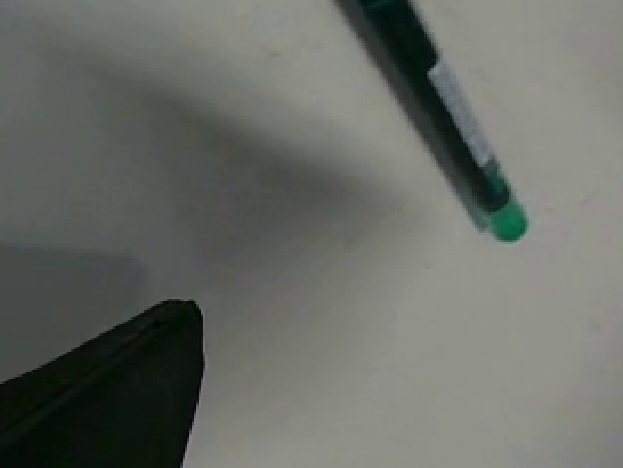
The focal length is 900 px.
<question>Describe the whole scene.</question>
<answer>A green pen with a pale label lies on a plain, light grey surface, running in from the top edge of the photo. A dark gripper finger reaches in from the lower left. Soft shadows fall across the surface, and the lighting is rather dim.</answer>
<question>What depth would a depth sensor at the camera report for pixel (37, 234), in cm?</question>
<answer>Approximately 15.9 centimeters.</answer>
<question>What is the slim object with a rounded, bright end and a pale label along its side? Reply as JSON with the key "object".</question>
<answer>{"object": "pen"}</answer>
